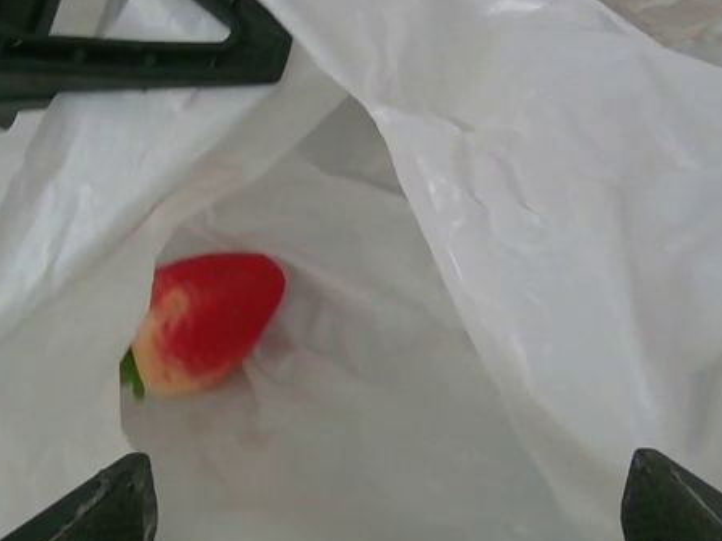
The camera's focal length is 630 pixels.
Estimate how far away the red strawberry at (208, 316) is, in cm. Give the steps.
True span ≈ 6.6 cm
Edge pixels: (183, 394), (229, 253)
Span in pixels = √((229 − 183)² + (394 − 253)²) = 148 px
Distance = focal length × true span / span in pixels = 630 × 6.6 / 148 = 28.1 cm
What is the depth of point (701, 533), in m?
0.071
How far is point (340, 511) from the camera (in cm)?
25.4
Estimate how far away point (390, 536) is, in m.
0.245
